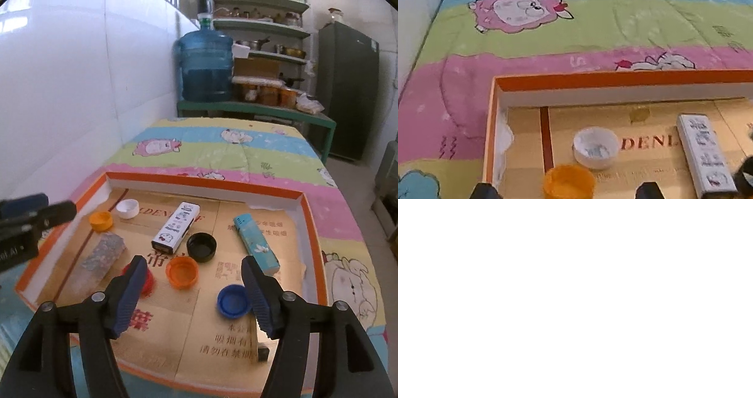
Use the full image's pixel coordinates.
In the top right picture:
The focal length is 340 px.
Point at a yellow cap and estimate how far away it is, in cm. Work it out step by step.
Pixel: (568, 186)
Edge pixels: (542, 189), (594, 189)
Size in the image = 594 - 542 = 52 px
Real size ≈ 3.1 cm
Depth = focal length · real size / size in the image = 340 · 3.1 / 52 = 20.3 cm
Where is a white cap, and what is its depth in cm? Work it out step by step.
Pixel: (594, 148)
Edge pixels: (572, 149), (619, 149)
Size in the image = 619 - 572 = 47 px
Real size ≈ 3.2 cm
Depth = focal length · real size / size in the image = 340 · 3.2 / 47 = 23.1 cm
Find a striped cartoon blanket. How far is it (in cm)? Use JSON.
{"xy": [601, 4], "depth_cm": 41.3}
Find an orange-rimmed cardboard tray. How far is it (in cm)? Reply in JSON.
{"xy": [649, 79], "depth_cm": 26.1}
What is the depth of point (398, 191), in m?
0.204
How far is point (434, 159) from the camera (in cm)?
22.7
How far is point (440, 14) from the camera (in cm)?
39.4
